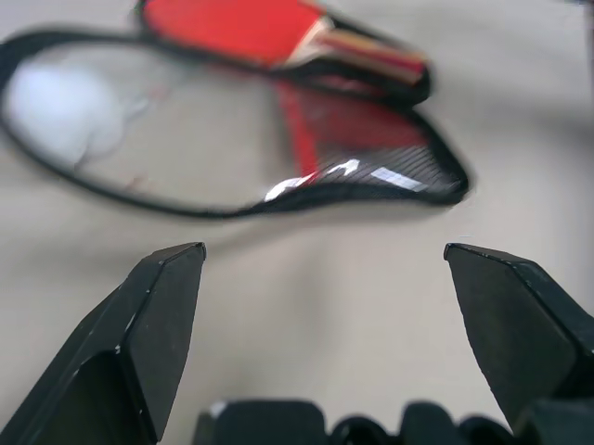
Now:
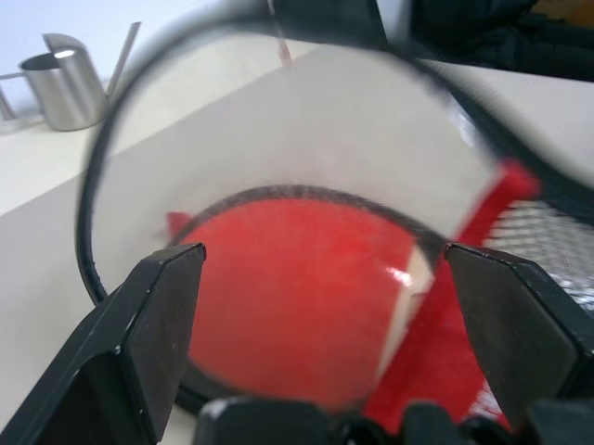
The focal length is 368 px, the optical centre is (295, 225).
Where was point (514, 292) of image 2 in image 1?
on the gripper
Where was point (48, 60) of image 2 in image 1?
out of view
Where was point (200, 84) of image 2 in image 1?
out of view
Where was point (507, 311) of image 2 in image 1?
on the gripper
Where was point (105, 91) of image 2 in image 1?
out of view
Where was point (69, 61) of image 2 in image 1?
out of view
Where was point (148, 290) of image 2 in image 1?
on the gripper
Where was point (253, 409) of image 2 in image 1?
on the gripper
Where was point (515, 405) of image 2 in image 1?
on the gripper
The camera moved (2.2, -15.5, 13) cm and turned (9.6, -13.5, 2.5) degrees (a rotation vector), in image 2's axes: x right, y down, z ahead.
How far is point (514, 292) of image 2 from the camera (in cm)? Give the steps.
Match in image 1: it moves with the camera, so can't triangulate
Depth ~ 7.3 cm
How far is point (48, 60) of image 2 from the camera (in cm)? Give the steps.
Match in image 1: out of view, so can't triangulate
Depth ~ 40.8 cm
